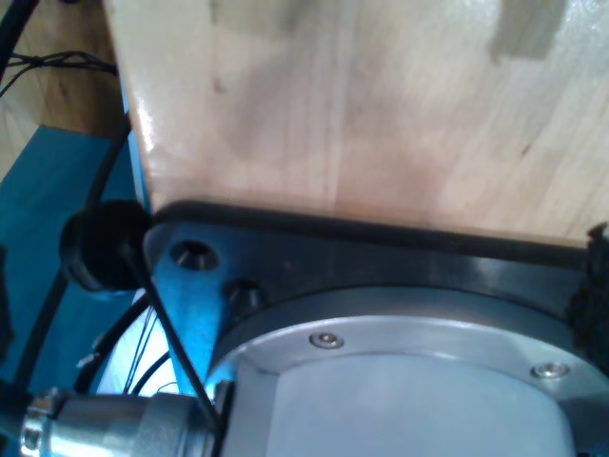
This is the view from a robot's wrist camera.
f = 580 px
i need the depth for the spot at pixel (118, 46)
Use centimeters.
10.8 cm
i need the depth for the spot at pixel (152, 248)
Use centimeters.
14.3 cm
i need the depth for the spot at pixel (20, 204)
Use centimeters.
117.7 cm
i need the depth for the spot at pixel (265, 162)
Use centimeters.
12.3 cm
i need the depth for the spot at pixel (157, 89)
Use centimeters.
11.3 cm
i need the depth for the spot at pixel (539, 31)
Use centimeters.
9.5 cm
